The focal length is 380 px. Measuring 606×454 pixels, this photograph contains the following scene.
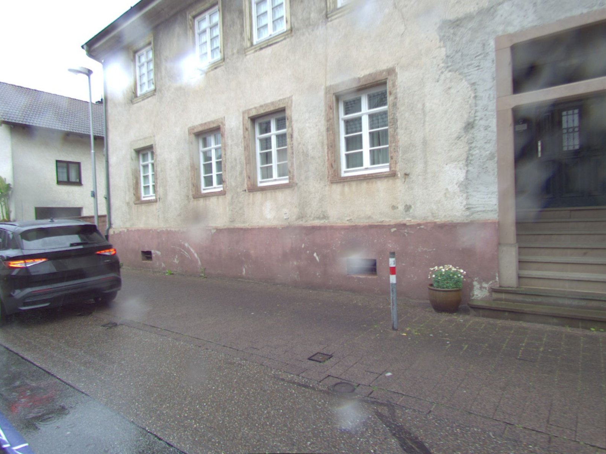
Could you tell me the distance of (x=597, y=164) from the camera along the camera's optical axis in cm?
607

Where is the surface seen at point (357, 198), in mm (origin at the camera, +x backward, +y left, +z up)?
(-6554, -933, 486)

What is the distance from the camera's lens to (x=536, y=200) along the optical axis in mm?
6613

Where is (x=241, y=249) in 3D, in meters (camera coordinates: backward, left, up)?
(-8.30, 1.36, -0.49)

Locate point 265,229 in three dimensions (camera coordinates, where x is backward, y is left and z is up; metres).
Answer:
(-7.80, 0.78, -0.05)

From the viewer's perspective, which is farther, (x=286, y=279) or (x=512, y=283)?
(x=286, y=279)

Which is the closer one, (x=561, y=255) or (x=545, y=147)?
(x=561, y=255)

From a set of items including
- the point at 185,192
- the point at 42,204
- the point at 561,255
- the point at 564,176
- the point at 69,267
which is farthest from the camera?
the point at 42,204

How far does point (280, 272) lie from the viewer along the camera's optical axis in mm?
7627

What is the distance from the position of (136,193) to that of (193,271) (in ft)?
11.4

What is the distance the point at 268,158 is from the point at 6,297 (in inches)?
213

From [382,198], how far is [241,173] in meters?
3.39

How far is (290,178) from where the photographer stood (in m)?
7.49

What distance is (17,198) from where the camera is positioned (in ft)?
61.2

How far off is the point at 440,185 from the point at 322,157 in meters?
2.18

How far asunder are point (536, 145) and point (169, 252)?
333 inches

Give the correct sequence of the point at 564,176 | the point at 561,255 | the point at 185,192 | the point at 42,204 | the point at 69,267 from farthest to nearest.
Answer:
1. the point at 42,204
2. the point at 185,192
3. the point at 564,176
4. the point at 561,255
5. the point at 69,267

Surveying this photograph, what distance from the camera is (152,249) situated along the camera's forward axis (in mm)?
10438

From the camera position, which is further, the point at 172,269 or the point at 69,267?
the point at 172,269

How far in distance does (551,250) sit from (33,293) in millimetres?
7361

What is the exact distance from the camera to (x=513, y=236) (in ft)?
17.1

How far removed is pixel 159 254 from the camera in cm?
1025

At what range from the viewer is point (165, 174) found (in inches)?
394
